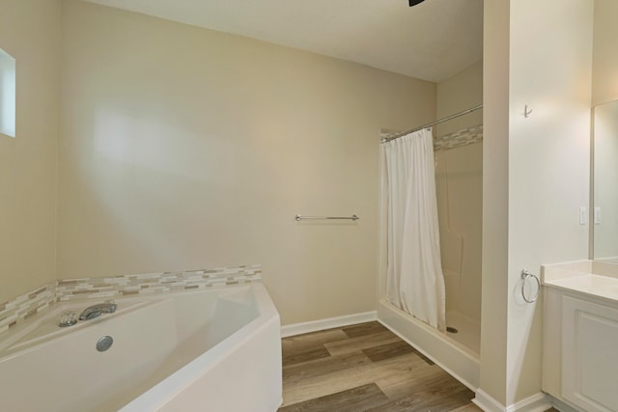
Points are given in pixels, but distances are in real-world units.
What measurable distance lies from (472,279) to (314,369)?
174cm

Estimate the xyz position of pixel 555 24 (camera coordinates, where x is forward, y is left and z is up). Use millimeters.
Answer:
(1355, -1472, 1083)

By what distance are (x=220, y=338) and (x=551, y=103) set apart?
2704 millimetres

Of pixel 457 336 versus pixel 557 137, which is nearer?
pixel 557 137

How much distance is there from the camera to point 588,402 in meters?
1.17

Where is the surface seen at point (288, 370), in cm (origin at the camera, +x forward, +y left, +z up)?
(163, 15, -118)

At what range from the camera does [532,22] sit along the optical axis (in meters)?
1.27

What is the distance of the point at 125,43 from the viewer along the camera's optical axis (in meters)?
1.66

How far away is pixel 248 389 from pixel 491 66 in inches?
85.9

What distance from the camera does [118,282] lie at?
1667mm

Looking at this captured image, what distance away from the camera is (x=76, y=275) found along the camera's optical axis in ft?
5.23

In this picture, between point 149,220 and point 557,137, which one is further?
point 149,220

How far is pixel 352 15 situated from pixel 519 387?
103 inches

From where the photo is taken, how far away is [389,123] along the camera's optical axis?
2.43 metres

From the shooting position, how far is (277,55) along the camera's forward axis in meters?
2.04

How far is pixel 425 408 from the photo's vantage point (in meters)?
1.32

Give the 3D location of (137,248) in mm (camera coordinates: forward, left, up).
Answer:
(1704, 1286, -319)

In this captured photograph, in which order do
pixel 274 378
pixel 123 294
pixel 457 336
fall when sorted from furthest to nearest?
pixel 457 336 > pixel 123 294 > pixel 274 378

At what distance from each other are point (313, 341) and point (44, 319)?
71.4 inches

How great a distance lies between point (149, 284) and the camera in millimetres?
1727

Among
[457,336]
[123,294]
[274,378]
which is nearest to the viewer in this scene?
[274,378]

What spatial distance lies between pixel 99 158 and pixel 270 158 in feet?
4.02

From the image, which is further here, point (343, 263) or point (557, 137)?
point (343, 263)
